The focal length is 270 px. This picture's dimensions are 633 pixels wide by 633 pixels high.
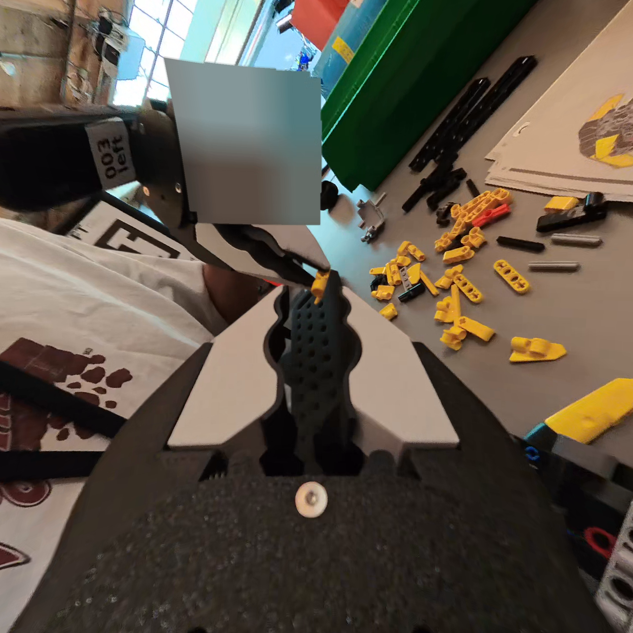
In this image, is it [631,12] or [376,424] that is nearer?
[376,424]

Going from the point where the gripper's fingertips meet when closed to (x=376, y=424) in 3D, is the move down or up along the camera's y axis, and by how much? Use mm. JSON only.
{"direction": "down", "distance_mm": 42}

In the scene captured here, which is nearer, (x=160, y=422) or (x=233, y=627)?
(x=233, y=627)

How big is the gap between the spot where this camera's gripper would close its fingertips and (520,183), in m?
0.183

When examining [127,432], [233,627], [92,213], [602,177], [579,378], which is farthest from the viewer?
[92,213]

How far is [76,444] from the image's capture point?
17.4 cm

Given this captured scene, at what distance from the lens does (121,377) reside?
21.7 cm

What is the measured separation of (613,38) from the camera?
190 millimetres

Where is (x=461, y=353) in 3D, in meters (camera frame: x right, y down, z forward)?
(0.099, 0.025, 0.182)

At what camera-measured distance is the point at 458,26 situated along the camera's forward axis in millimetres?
281

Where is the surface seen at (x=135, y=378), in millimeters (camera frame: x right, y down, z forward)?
(-152, 53, 223)

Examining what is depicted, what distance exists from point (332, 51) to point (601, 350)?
1118 millimetres

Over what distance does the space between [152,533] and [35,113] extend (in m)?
0.200

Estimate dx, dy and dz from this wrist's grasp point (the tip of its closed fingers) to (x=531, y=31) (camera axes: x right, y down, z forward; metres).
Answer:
(0.216, -0.270, 0.113)

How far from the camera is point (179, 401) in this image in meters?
0.073

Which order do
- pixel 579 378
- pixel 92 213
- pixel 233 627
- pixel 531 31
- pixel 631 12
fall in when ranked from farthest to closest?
pixel 92 213 > pixel 531 31 > pixel 631 12 > pixel 579 378 > pixel 233 627

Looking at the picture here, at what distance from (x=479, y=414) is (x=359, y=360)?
0.115 feet

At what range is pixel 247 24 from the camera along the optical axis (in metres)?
4.576

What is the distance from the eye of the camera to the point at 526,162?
204mm

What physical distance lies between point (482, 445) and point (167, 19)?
6885 mm

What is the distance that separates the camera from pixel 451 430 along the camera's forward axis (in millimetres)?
66

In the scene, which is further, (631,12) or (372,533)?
(631,12)

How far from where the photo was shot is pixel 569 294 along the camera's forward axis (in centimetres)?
14.6

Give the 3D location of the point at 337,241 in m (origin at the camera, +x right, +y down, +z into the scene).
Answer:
(0.034, -0.122, 0.434)

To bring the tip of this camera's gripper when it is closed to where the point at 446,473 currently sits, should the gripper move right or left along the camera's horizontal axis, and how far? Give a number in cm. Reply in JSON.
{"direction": "right", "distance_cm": 2.9}

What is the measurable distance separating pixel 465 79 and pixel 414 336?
12.86 inches

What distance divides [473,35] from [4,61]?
5035 mm
